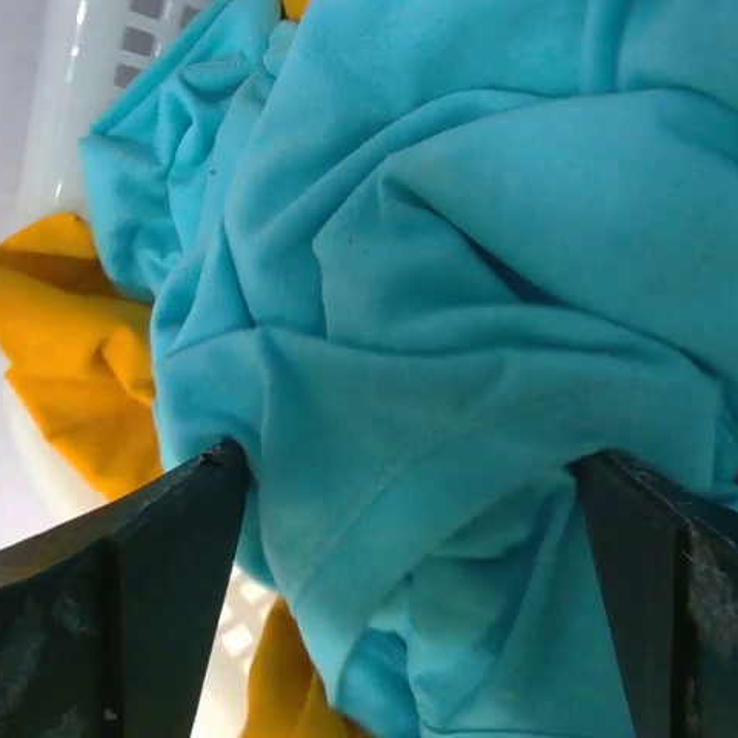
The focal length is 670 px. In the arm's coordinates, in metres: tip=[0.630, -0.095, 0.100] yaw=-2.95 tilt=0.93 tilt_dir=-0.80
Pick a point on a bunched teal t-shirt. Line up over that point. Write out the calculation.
Bunched teal t-shirt: at (557, 231)
Where the gripper would land: (411, 458)
Gap right in the image ≈ 0.037 m
Gap up in the image ≈ 0.048 m
Image right, in the arm's axes = (cos(yaw), sin(yaw)) = (cos(-2.95), sin(-2.95)) = (-0.982, -0.190)
Image up, in the arm's axes = (-sin(yaw), cos(yaw)) = (0.190, -0.982)
Move = gap right · image right + gap up · image up = 0.037 · (-0.982, -0.190) + 0.048 · (0.190, -0.982) = (-0.027, -0.054) m
Goal = tip + move = (0.630, -0.095) + (-0.027, -0.054) = (0.603, -0.149) m
Distance to move = √((-0.027)² + (-0.054)²) = 0.060 m
Lined up already (within 0.02 m)? 0.060 ≥ 0.02, so no
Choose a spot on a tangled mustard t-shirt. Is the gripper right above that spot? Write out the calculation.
Tangled mustard t-shirt: at (65, 354)
Where the gripper would land: (411, 458)
Gap right in the image ≈ -0.112 m
Gap up in the image ≈ 0.019 m
Image right, in the arm's axes = (cos(yaw), sin(yaw)) = (cos(-2.95), sin(-2.95)) = (-0.982, -0.190)
Image up, in the arm's axes = (-sin(yaw), cos(yaw)) = (0.190, -0.982)
Move = gap right · image right + gap up · image up = -0.112 · (-0.982, -0.190) + 0.019 · (0.190, -0.982) = (0.114, 0.003) m
Goal = tip + move = (0.630, -0.095) + (0.114, 0.003) = (0.744, -0.092) m
Distance to move = √(0.114² + 0.003²) = 0.114 m
Lined up (within 0.02 m)? 0.114 ≥ 0.02, so no
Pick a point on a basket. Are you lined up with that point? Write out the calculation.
Basket: at (88, 62)
Where the gripper would land: (411, 458)
Gap right in the image ≈ -0.103 m
Gap up in the image ≈ 0.101 m
Image right, in the arm's axes = (cos(yaw), sin(yaw)) = (cos(-2.95), sin(-2.95)) = (-0.982, -0.190)
Image up, in the arm's axes = (-sin(yaw), cos(yaw)) = (0.190, -0.982)
Move = gap right · image right + gap up · image up = -0.103 · (-0.982, -0.190) + 0.101 · (0.190, -0.982) = (0.120, -0.080) m
Goal = tip + move = (0.630, -0.095) + (0.120, -0.080) = (0.750, -0.175) m
Distance to move = √(0.120² + (-0.080)²) = 0.144 m
Lined up (within 0.02 m)? 0.144 ≥ 0.02, so no
